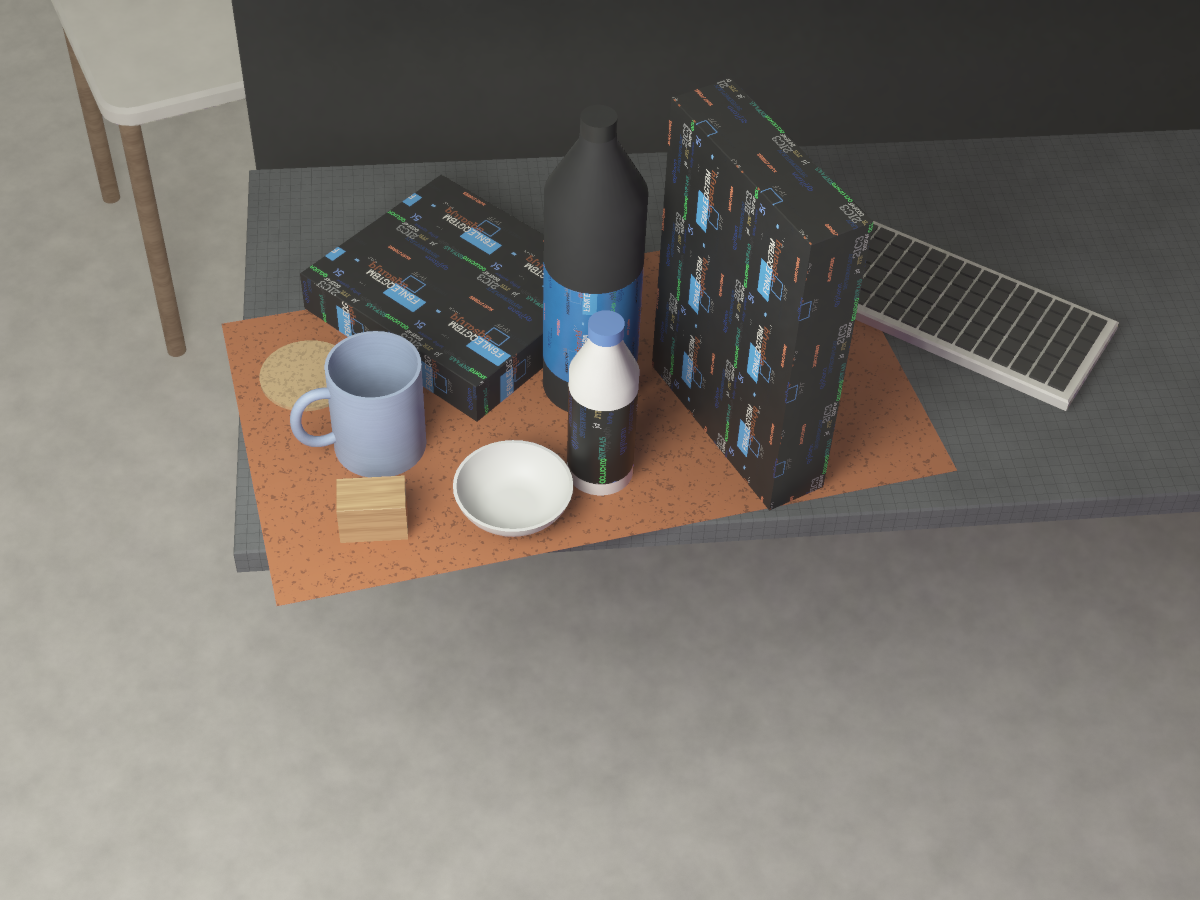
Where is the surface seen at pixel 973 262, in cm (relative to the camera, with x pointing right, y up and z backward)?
(37.3, 18.7, -177.9)

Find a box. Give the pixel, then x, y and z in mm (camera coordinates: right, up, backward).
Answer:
(443, 292), at (-148, 149, -1679)

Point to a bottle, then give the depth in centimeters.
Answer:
(602, 408), 149.6 centimeters

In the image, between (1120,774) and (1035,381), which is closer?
(1035,381)

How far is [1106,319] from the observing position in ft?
5.68

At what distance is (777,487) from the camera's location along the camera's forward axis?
1.55 metres

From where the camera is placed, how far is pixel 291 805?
2.17 meters

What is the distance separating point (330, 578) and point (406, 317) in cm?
27.8

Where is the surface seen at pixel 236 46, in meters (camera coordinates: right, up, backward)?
(-0.494, 0.548, -2.419)

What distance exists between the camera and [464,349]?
5.349 ft

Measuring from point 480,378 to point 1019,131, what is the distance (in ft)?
2.83

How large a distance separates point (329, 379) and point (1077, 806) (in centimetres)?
117.6

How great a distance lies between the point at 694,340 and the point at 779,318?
16.8 cm

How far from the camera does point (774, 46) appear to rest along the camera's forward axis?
200.0 cm

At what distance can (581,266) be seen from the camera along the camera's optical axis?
4.941 feet

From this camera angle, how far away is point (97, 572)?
2.40m

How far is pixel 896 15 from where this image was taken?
6.515ft

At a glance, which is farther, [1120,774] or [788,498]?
[1120,774]

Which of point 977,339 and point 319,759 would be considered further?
point 319,759
